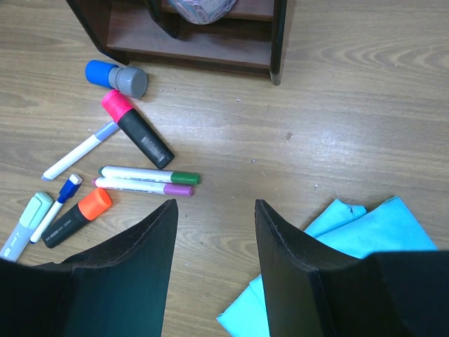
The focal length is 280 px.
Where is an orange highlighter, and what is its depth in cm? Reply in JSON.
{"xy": [97, 201], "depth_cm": 32.0}
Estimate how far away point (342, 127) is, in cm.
28.1
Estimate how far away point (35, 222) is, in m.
0.34
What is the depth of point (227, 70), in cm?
30.2
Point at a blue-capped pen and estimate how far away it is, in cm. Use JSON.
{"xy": [74, 182], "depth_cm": 33.1}
